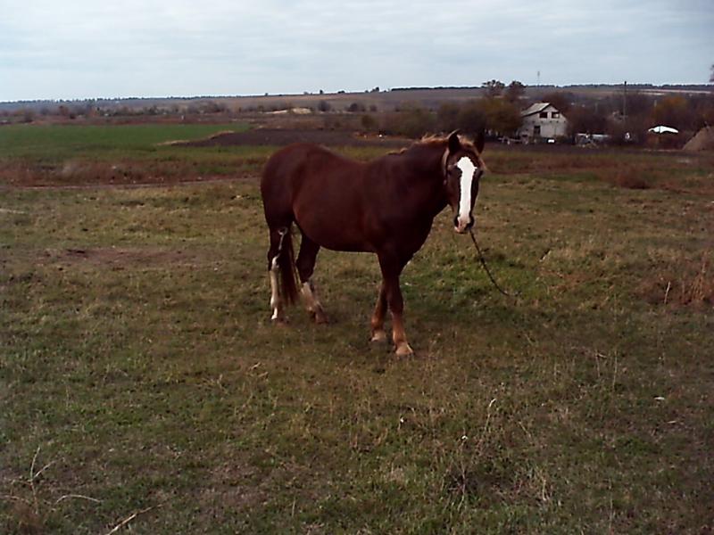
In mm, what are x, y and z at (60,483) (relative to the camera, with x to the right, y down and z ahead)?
(-1684, 1228, 3672)

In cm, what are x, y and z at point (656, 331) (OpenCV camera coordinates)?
(297, 63, 641)

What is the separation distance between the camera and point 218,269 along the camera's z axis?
352 inches

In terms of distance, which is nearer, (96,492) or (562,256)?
(96,492)

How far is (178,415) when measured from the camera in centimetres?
459

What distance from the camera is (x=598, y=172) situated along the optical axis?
25391 mm

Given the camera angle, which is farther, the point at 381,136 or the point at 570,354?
the point at 381,136

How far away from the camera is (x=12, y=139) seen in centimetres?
3875

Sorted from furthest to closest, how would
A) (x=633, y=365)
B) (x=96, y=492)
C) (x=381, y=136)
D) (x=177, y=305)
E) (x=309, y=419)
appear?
(x=381, y=136) > (x=177, y=305) > (x=633, y=365) > (x=309, y=419) > (x=96, y=492)

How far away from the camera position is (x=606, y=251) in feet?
31.5

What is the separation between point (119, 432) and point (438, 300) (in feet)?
13.8

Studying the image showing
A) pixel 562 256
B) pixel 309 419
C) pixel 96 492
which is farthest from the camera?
pixel 562 256

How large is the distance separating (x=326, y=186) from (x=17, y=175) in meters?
19.5

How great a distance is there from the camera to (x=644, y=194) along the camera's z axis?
19312 mm

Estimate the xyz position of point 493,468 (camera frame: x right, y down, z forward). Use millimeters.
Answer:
(812, 1193, 3838)

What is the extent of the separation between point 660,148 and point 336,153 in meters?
41.4

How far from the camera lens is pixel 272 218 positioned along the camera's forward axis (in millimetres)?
7039

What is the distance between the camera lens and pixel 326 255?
396 inches

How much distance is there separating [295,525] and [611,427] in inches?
92.7

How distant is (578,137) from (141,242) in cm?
4082

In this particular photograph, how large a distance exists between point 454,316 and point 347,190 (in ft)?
6.09

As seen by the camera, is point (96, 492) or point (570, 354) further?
point (570, 354)

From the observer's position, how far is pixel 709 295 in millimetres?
7266
